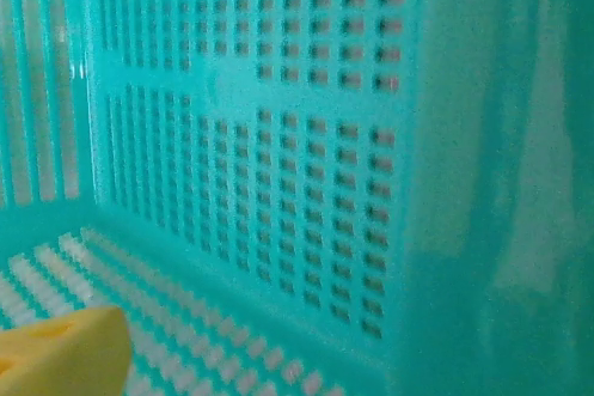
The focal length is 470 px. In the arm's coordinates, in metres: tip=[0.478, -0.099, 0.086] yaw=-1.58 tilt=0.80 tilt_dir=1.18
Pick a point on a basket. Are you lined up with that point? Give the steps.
Basket: pixel (367, 132)
Spot straight below the gripper: (487, 244)
Error right in the image ≈ -0.043 m
Error up in the image ≈ 0.030 m
Image right, in the arm's axes = (cos(yaw), sin(yaw)) = (cos(-1.58), sin(-1.58)) = (-0.009, -1.000)
Image up, in the arm's axes = (-sin(yaw), cos(yaw)) = (1.000, -0.009)
Move = error right × image right + error up × image up = -0.043 × (-0.009, -1.000) + 0.030 × (1.000, -0.009) = (0.030, 0.043) m
New position = tip + move = (0.478, -0.099) + (0.030, 0.043) = (0.508, -0.056) m
Length of the move = √(0.030² + 0.043²) = 0.052 m
Lined up (within 0.02 m)? 0.052 ≥ 0.02, so no
